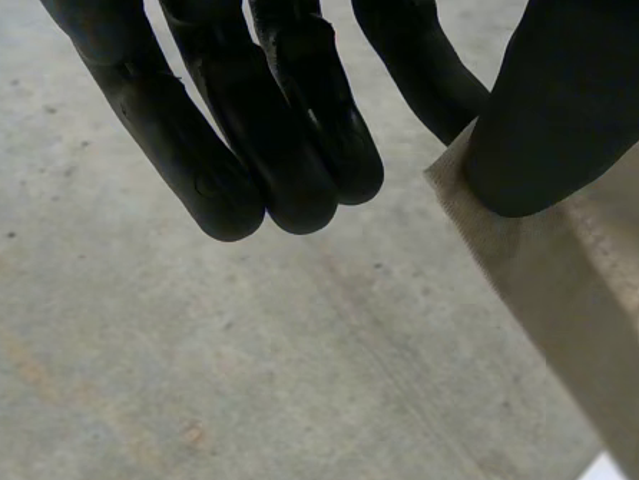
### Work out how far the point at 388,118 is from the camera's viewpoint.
83.8 centimeters.

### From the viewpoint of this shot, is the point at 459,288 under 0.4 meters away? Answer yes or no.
No.

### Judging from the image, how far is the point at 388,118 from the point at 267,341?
37.2 centimeters.

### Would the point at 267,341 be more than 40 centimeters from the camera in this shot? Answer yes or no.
Yes.

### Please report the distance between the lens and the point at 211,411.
71.9 centimeters.

